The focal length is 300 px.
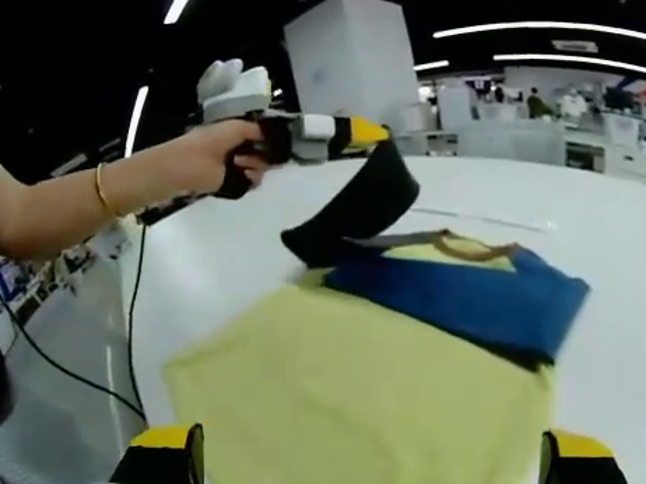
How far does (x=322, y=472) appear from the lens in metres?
0.16

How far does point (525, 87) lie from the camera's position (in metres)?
4.08

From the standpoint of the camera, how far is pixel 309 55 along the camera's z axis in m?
3.08

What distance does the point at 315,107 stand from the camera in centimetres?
333.2

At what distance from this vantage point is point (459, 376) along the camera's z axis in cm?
19.4

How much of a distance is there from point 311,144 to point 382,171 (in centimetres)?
8.7

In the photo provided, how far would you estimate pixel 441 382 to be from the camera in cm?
19.6

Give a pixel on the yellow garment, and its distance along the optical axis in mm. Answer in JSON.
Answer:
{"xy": [362, 451], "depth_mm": 165}

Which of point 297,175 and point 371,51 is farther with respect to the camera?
point 371,51

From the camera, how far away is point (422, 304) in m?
0.29

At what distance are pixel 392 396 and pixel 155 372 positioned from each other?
0.30 meters

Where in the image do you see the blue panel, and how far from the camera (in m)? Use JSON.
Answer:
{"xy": [462, 295], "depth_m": 0.284}

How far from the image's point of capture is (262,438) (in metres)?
0.20

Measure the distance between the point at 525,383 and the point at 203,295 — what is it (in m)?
0.48

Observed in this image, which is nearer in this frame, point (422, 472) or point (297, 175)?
point (422, 472)

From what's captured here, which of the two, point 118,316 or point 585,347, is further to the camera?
point 118,316

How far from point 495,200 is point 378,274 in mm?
352

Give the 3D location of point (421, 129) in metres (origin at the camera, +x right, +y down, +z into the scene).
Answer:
(0.875, -1.087, 2.550)

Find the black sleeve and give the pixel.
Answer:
(353, 207)

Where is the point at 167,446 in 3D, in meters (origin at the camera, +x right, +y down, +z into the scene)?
(-0.055, 0.063, 0.071)
